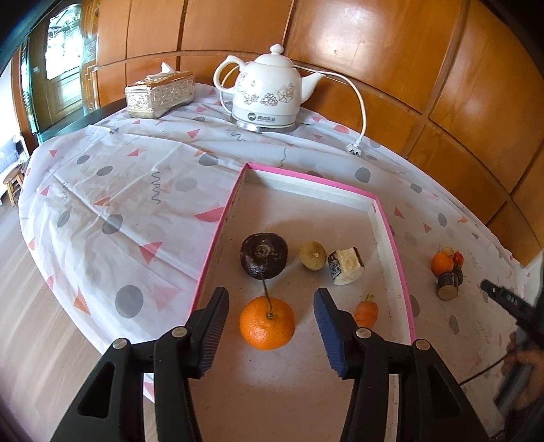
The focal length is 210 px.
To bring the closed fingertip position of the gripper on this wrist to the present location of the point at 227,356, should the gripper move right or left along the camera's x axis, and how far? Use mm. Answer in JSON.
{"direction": "left", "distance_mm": 32}

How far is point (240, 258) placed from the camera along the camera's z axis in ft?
0.593

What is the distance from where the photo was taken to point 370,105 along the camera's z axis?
388mm

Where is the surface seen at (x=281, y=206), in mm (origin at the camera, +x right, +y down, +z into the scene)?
(13, -37, 250)

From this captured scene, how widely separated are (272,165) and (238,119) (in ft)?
0.569

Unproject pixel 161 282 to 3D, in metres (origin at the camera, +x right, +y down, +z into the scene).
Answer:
(-0.097, 0.041, 0.166)

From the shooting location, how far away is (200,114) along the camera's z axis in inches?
16.29

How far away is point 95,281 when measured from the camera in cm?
15.0

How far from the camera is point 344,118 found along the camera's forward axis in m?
0.441

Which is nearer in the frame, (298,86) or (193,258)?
(193,258)

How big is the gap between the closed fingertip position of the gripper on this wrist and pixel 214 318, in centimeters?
5.0

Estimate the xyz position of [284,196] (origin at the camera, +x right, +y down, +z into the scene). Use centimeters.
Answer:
(1.7, -5.2, 26.3)

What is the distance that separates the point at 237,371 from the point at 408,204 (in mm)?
391

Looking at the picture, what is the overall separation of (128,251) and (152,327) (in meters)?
0.084

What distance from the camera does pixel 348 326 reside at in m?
0.080

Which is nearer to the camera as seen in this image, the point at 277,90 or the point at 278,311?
the point at 278,311

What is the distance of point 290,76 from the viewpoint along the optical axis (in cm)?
32.0

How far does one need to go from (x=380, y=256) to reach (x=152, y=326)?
250 mm

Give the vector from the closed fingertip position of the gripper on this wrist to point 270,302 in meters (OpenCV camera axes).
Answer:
(0.000, 0.011, 0.011)

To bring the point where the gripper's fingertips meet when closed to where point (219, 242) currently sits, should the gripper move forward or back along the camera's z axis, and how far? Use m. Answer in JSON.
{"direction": "forward", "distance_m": 0.055}

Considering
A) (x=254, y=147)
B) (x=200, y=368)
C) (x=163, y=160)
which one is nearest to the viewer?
(x=200, y=368)

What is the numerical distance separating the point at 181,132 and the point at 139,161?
115 mm

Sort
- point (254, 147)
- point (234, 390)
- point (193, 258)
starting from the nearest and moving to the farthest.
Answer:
point (234, 390) → point (193, 258) → point (254, 147)

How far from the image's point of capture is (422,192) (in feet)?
1.129

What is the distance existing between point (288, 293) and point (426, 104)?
20.66 inches

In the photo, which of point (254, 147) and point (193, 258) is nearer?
point (193, 258)

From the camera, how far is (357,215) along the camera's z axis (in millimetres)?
267
